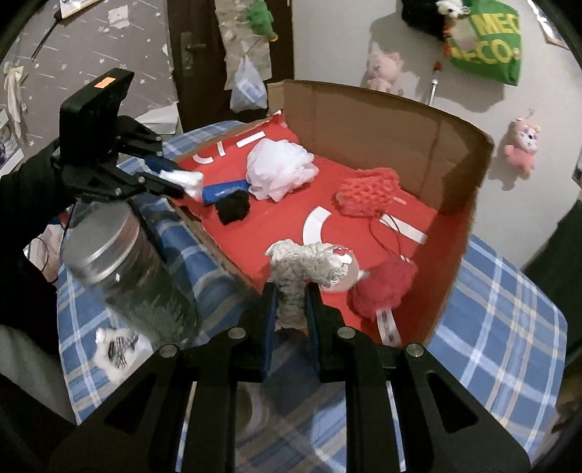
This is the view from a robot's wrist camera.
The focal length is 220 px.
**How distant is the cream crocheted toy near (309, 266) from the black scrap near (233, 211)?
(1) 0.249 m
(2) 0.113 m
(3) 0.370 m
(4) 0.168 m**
4

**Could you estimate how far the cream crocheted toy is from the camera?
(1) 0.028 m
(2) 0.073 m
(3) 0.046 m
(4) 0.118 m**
4

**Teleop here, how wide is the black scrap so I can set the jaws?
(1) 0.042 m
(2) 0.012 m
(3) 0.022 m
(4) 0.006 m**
1

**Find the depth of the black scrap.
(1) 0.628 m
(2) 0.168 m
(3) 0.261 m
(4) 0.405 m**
3

